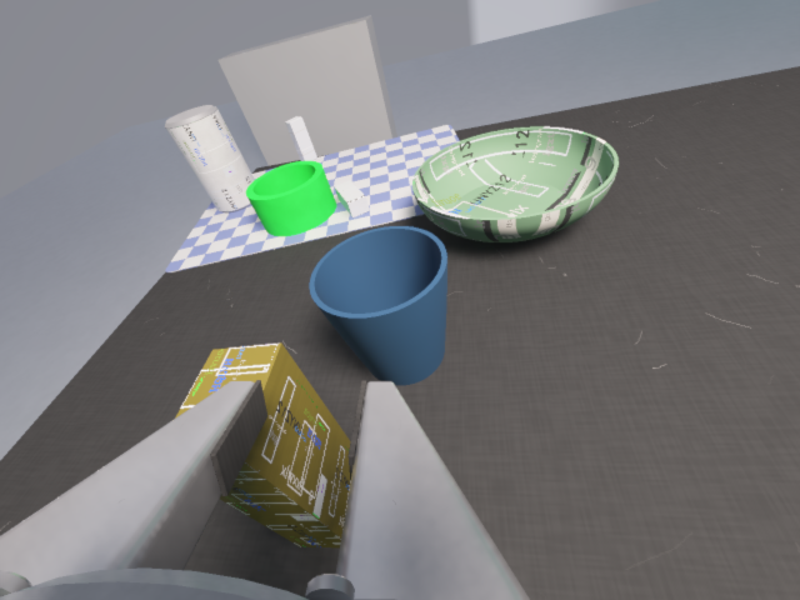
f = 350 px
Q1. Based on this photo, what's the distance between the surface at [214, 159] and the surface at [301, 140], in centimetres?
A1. 15 centimeters

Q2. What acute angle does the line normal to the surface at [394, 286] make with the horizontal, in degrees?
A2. 9 degrees

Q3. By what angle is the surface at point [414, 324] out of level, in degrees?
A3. 82 degrees

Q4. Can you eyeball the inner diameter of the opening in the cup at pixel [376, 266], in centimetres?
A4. 7 centimeters

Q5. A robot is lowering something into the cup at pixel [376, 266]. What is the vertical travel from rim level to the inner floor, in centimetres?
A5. 8 centimeters

